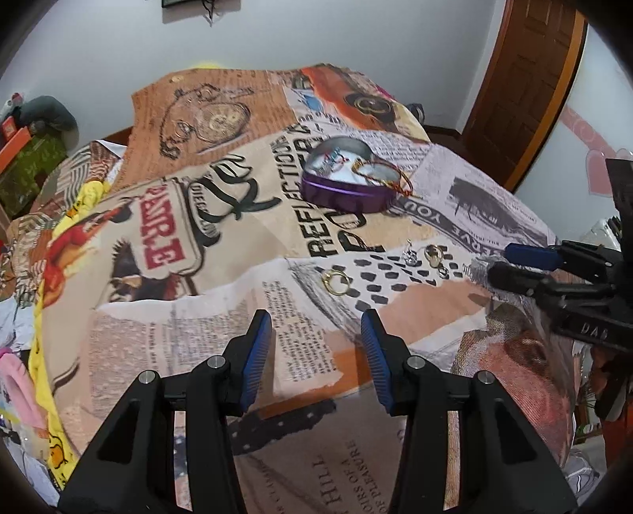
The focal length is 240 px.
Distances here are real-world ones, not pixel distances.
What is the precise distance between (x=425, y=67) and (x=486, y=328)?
188.5 cm

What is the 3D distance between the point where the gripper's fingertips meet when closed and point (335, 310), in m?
0.03

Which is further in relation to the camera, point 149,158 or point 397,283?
point 149,158

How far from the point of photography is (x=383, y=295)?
166mm

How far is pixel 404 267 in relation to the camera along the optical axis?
19.1cm

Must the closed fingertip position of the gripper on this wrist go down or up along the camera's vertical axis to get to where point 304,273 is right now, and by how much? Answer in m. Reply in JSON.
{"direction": "up", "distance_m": 0.022}

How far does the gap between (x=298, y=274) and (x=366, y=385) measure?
0.09 metres

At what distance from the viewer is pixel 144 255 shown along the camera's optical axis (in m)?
0.18

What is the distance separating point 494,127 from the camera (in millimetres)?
1361

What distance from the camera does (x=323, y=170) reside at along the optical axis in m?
0.23

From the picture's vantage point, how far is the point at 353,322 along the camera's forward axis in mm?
150

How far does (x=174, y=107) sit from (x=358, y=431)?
62.0 cm

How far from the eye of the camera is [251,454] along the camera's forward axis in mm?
93

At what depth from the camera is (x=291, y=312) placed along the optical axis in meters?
0.15

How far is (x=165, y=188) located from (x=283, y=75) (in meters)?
0.66

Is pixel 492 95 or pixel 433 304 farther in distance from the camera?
pixel 492 95

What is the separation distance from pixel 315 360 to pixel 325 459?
0.190 feet

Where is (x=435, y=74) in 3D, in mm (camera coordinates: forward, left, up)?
(1287, -891, 1348)

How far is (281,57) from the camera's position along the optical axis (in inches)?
40.02

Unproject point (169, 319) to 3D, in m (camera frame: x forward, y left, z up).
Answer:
(0.146, 0.105, -0.046)

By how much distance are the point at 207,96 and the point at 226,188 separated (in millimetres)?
379

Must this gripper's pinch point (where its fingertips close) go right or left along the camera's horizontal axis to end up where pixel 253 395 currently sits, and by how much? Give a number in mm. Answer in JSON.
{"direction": "left", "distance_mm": 23}

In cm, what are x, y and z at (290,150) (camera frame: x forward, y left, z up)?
(27.2, 3.2, 12.5)

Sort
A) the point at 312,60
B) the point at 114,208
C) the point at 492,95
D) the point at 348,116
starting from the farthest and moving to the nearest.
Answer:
the point at 492,95
the point at 312,60
the point at 348,116
the point at 114,208

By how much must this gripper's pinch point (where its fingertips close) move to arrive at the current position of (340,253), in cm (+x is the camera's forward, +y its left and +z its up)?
(5.9, -1.8, 3.6)

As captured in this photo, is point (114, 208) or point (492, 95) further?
point (492, 95)

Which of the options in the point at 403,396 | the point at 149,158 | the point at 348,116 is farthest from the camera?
the point at 348,116
